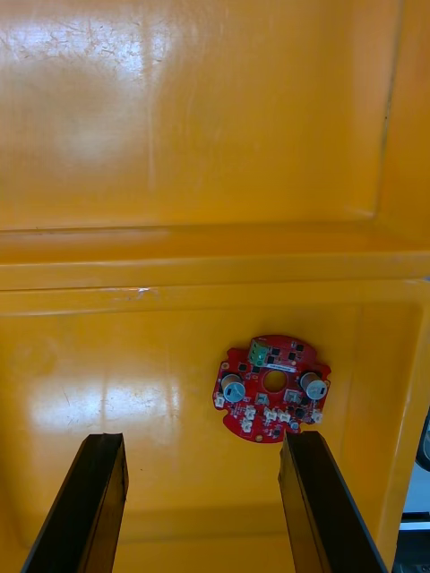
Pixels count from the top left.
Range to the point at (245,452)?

Around 30.7 centimetres.

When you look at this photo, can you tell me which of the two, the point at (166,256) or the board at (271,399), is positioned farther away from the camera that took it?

The board at (271,399), I'd say.

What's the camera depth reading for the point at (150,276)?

Approximately 18.6 centimetres.

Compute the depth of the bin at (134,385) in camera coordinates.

Maybe 28.1 centimetres.

